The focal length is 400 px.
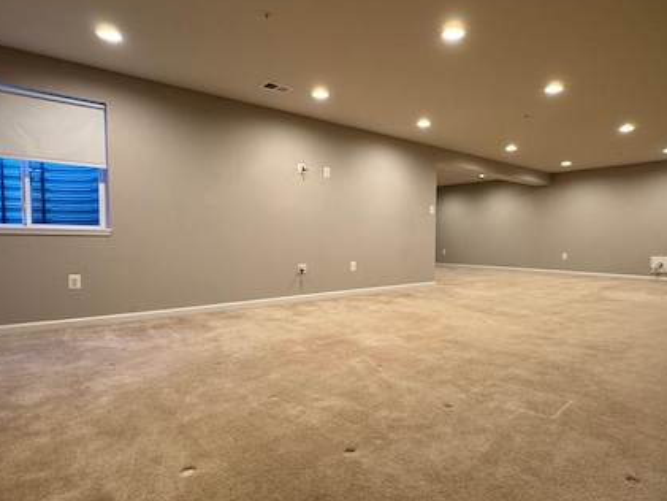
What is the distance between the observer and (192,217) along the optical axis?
4696mm

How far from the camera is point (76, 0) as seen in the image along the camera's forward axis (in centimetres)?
298

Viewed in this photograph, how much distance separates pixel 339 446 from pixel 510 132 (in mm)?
5834

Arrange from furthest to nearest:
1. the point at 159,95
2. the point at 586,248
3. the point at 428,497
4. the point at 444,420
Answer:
the point at 586,248, the point at 159,95, the point at 444,420, the point at 428,497

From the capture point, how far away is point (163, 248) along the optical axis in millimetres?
4538

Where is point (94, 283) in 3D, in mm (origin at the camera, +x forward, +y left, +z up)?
(4192, 2330, -331)

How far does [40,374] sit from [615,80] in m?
5.50

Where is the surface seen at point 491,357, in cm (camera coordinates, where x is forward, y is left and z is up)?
(284, -119, -80)

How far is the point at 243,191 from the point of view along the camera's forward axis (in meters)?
5.02

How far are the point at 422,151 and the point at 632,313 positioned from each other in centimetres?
402

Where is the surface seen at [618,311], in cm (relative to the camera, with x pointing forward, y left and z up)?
(454, -351, -75)

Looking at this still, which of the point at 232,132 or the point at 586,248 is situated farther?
the point at 586,248

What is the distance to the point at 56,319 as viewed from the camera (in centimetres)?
402

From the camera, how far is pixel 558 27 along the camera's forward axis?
2.92 meters

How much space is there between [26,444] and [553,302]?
18.4 feet

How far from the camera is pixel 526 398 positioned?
2089mm

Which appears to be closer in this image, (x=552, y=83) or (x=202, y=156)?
(x=552, y=83)

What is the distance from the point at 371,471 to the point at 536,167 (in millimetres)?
8970

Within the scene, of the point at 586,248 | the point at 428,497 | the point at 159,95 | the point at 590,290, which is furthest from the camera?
the point at 586,248

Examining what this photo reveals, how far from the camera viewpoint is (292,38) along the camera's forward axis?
3361 mm

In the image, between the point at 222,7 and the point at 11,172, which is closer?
the point at 222,7

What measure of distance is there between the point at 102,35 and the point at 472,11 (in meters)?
2.93

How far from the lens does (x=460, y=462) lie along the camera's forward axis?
5.00ft
